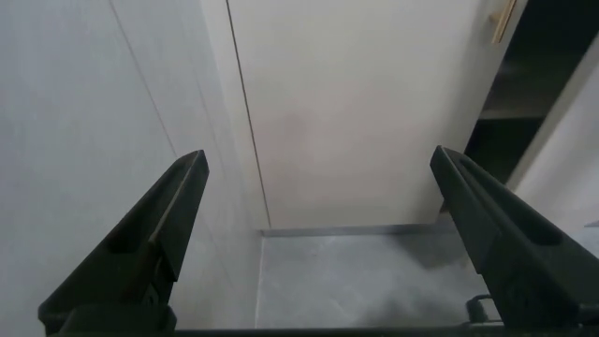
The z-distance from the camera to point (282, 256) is 0.777 metres.
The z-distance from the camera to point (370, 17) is 0.428 metres.
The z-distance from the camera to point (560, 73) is 0.489 metres.
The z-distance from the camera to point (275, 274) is 0.746 metres.
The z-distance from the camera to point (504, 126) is 0.566 metres.
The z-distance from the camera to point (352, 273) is 0.747 metres.
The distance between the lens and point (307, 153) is 0.603 metres.
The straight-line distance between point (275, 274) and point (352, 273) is 0.188 metres.
